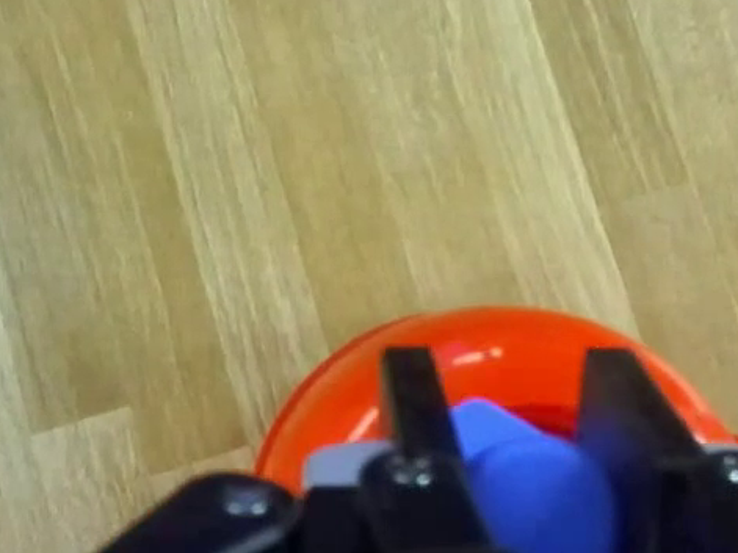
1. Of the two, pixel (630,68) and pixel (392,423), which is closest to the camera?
Pixel (392,423)
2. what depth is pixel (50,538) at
29.6 cm
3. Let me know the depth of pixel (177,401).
30.5 cm
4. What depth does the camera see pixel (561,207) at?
32.2 cm
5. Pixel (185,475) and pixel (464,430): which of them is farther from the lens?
Pixel (185,475)
